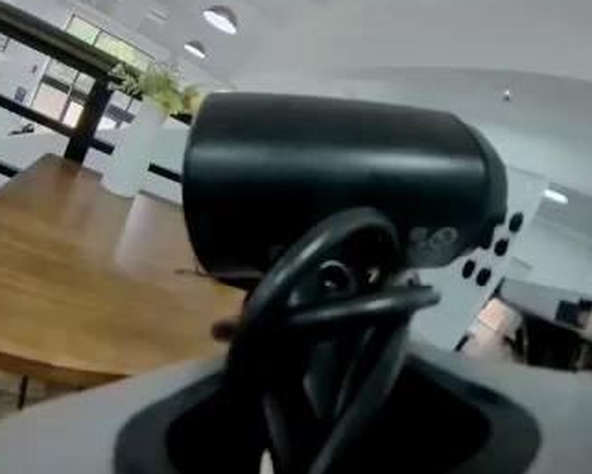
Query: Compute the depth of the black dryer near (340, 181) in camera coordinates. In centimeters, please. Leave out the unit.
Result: 9.5
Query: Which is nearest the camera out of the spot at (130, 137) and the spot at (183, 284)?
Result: spot at (183, 284)
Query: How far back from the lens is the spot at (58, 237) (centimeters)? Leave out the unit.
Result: 37.5
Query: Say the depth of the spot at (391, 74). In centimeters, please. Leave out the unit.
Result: 248.4
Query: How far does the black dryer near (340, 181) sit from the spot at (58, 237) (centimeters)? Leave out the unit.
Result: 48.5
